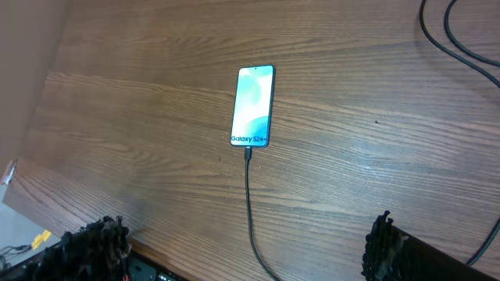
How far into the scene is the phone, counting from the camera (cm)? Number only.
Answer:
49.0
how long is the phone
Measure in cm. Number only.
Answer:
15.8
